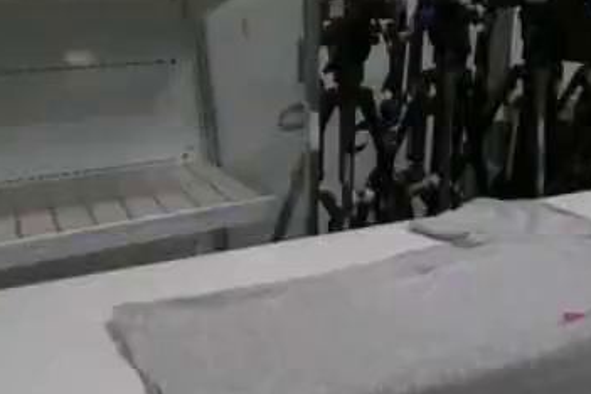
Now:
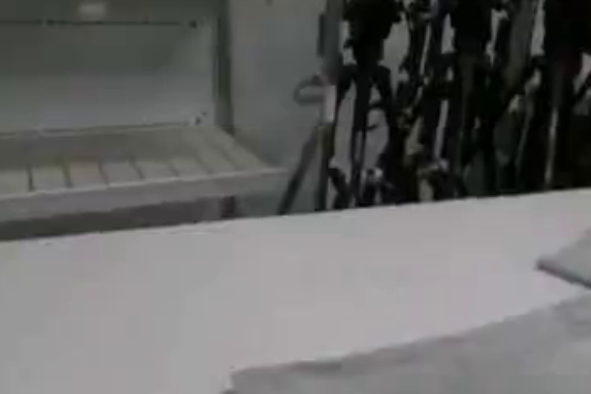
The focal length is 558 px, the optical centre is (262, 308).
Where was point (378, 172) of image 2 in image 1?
[369, 193]
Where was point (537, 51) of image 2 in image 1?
[518, 61]
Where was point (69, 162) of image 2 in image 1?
[57, 207]
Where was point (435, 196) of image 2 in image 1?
[429, 211]
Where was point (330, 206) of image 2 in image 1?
[324, 229]
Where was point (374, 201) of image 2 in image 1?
[368, 221]
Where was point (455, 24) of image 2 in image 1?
[433, 40]
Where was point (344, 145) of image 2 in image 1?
[333, 169]
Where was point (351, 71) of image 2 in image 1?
[333, 95]
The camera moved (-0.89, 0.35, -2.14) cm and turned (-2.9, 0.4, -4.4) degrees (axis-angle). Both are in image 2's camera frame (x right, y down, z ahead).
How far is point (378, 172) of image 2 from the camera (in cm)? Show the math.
In image 1: (369, 193)
Lens distortion: small
With the camera's turn undone = (369, 193) rotated by (2.9, -0.4, 4.4) degrees = (376, 172)
Shift in x = 376 − 378 = -2 px, too small to triangulate
Estimated depth ≈ 114.9 cm
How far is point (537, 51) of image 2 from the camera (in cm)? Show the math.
In image 1: (518, 61)
Lens distortion: small
With the camera's turn undone = (518, 61) rotated by (2.9, -0.4, 4.4) degrees = (539, 48)
Shift in y = 48 − 51 = -3 px, too small to triangulate
Estimated depth ≈ 140.0 cm
